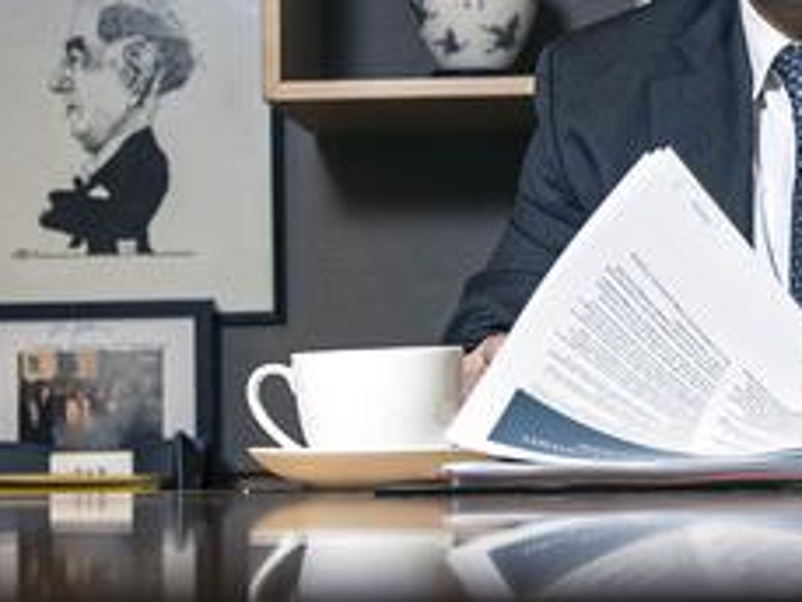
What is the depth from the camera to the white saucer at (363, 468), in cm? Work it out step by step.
Edge pixels: (249, 458), (478, 459)
Physical span across the view ~ 10.4 cm
Span in the image = sqrt((478 - 249)**2 + (459 - 458)**2) = 229 px
Focal length ~ 3050 px
Distance = focal length * physical span / span in the image = 3050 * 10.4 / 229 = 138.5 cm
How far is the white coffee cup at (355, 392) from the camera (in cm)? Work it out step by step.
Edge pixels: (244, 401), (462, 393)
Physical span across the view ~ 10.9 cm
Span in the image = sqrt((462 - 244)**2 + (401 - 393)**2) = 218 px
Distance = focal length * physical span / span in the image = 3050 * 10.9 / 218 = 152.5 cm
